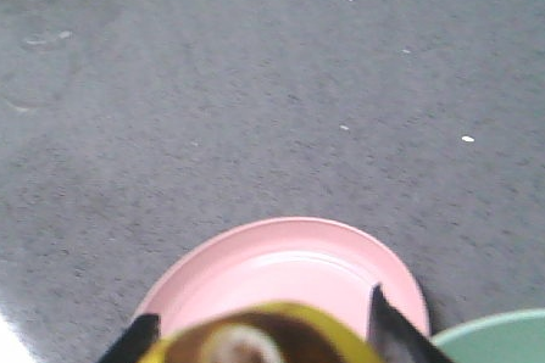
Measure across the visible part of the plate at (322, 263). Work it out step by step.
Actual size ~ 17.6 cm
Opposite edges: (165, 275), (414, 278)
Size in pixels = sqrt((414 - 165)**2 + (278 - 275)**2) = 249 px
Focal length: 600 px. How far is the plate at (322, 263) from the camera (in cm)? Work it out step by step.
Depth = focal length * actual size / size in pixels = 600 * 17.6 / 249 = 42.4 cm
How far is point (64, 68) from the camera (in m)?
0.766
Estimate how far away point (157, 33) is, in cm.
76.5
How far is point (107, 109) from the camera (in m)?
0.671
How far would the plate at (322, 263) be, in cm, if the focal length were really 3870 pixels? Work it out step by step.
Depth = focal length * actual size / size in pixels = 3870 * 17.6 / 249 = 273.5 cm
